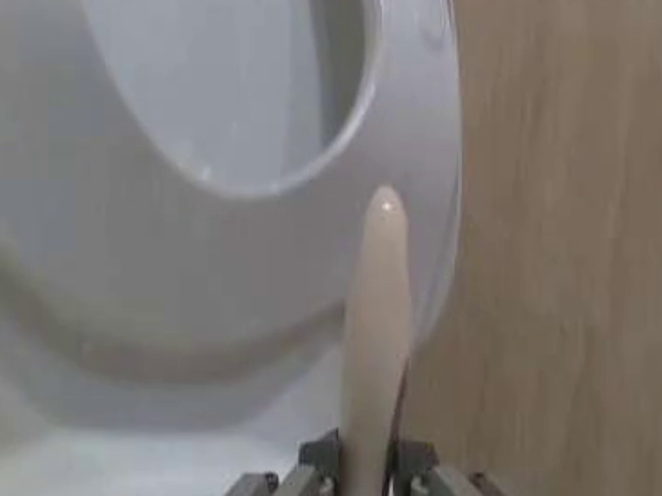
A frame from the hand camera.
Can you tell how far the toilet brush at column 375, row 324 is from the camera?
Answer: 7.8 inches
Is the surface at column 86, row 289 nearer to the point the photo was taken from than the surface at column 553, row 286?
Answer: yes
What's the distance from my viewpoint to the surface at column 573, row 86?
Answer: 28.1 inches
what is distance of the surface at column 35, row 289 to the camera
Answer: 10.7 inches
